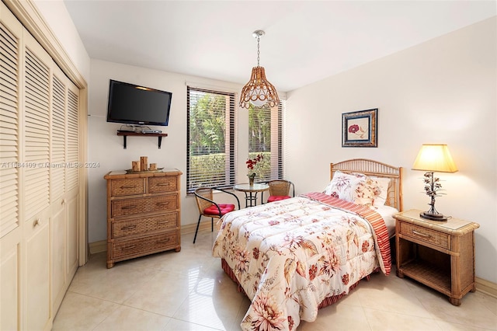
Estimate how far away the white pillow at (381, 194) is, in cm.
280.9
